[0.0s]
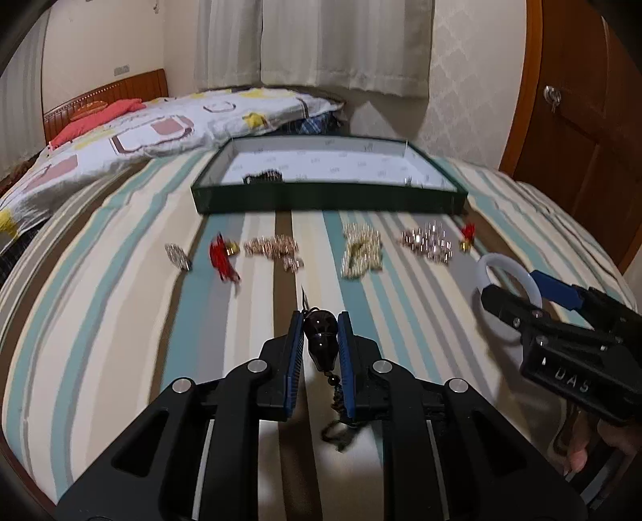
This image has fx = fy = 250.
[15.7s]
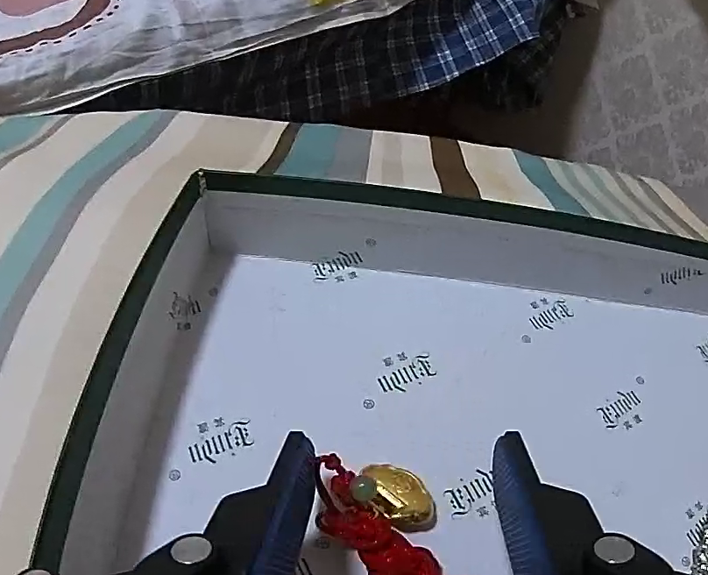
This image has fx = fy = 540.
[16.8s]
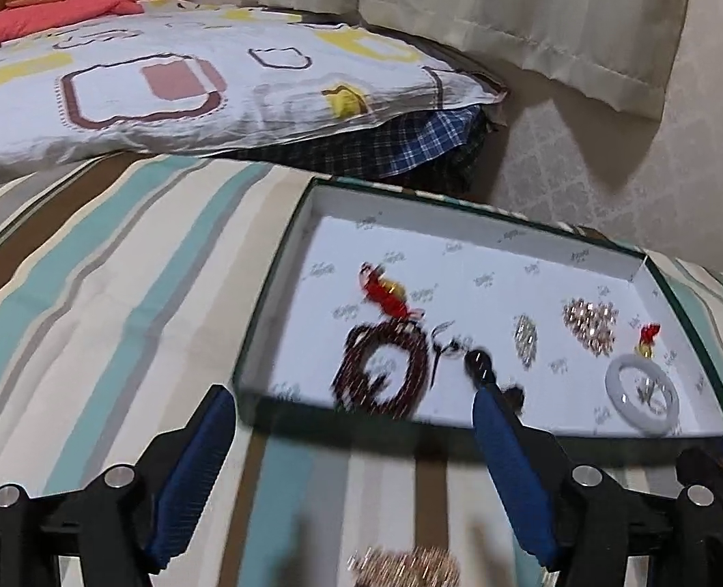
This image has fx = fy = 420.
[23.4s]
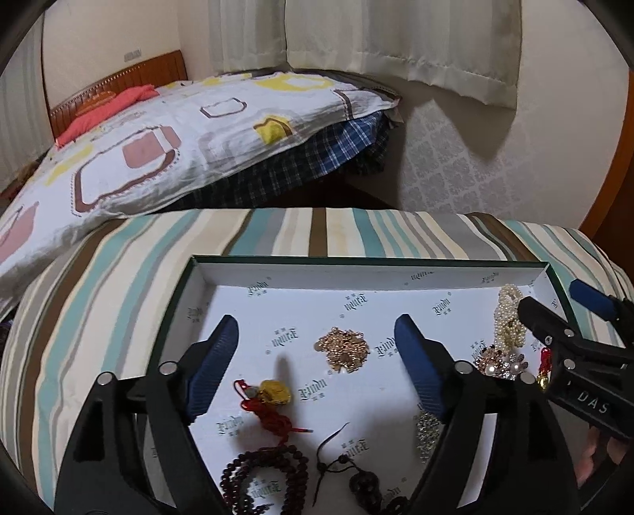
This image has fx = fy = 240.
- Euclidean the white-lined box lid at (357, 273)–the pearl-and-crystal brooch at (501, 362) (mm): 134
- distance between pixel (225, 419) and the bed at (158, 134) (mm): 561
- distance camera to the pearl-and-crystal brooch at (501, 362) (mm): 130
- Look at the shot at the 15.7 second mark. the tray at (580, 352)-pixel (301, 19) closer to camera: tray at (580, 352)
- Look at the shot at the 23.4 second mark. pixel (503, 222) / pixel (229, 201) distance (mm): 523
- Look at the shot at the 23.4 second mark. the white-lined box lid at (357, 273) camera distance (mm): 176
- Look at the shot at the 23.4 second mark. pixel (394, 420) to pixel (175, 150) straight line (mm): 535
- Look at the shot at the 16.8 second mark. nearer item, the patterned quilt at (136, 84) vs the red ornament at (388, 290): red ornament
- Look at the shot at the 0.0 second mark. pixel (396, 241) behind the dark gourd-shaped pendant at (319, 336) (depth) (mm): 126
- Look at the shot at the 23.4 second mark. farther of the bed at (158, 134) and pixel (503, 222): bed at (158, 134)
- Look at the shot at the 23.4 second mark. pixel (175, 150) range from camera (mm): 398
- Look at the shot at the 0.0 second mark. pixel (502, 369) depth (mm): 130
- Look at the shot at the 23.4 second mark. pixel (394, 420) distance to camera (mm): 122
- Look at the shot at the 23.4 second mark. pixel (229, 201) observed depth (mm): 500
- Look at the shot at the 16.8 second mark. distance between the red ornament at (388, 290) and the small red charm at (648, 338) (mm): 226
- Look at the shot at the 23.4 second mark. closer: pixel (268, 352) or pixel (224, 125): pixel (268, 352)
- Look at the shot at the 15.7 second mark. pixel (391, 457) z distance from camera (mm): 144
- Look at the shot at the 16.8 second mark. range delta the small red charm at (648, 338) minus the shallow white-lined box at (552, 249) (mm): -61
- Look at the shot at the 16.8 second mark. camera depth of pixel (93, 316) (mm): 225
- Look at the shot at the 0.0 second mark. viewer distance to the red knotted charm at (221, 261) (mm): 185
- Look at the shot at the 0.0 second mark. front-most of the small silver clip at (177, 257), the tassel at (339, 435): tassel
